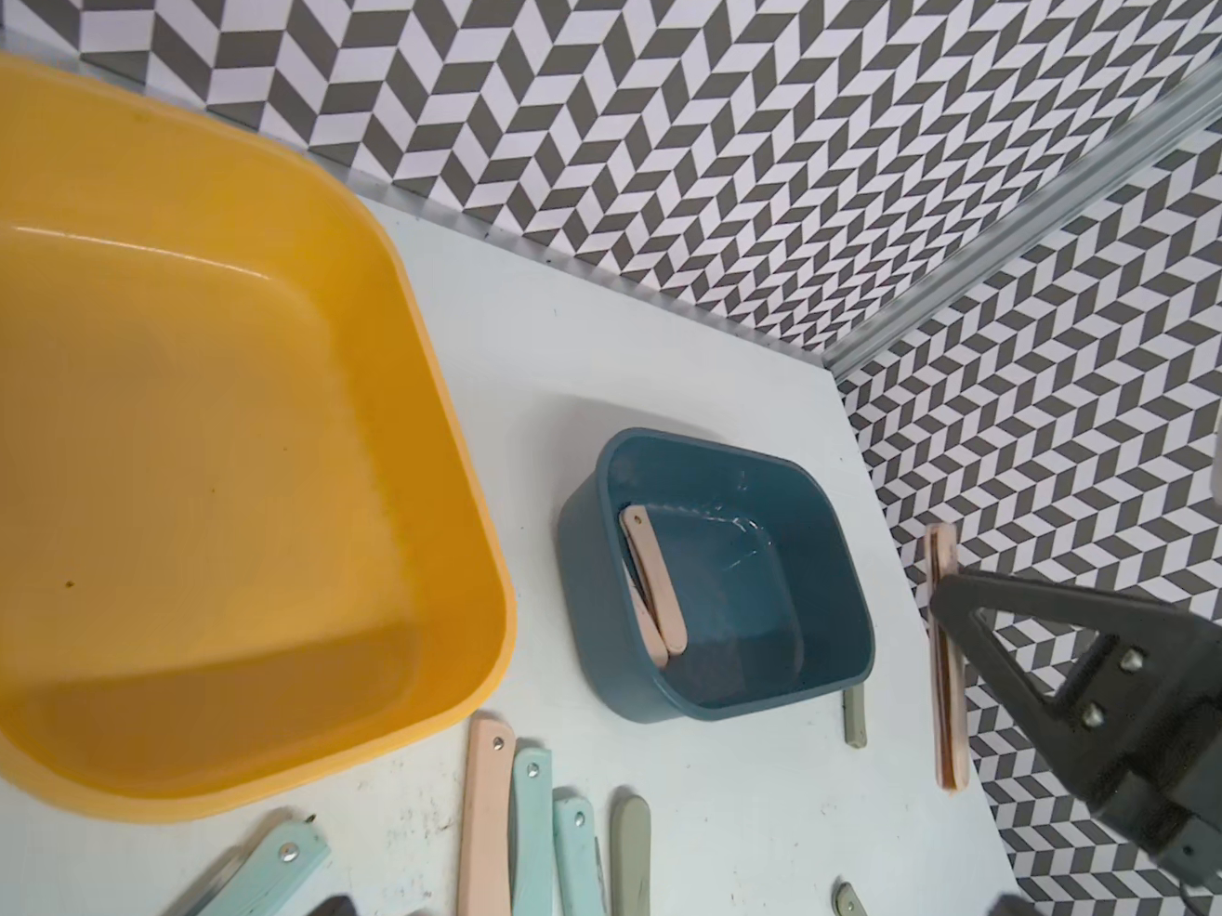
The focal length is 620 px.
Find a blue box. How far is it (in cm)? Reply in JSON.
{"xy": [750, 536], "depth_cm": 51.8}
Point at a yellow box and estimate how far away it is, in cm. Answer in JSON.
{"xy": [211, 568], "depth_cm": 25.5}
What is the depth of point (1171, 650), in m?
0.195
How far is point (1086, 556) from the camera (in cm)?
64.8
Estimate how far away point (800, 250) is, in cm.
60.1
